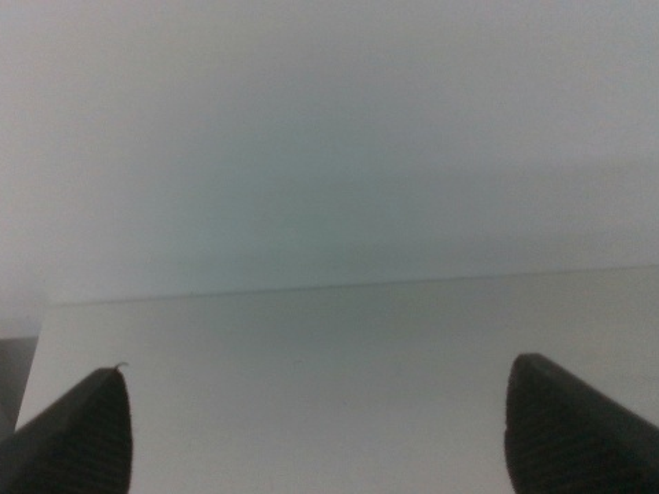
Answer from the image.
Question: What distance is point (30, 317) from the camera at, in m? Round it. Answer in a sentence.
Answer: The depth of point (30, 317) is 0.74 meters.

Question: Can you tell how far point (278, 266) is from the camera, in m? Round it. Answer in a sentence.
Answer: In camera coordinates, point (278, 266) has a depth of 0.75 meters.

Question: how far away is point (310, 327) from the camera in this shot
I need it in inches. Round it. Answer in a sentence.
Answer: From the lens, point (310, 327) is about 29 inches away.

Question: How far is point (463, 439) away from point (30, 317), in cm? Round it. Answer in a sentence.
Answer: From point (463, 439) to point (30, 317) it is 52 centimeters.

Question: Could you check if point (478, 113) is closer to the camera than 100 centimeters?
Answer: Yes.

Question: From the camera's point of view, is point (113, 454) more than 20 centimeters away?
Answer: No.

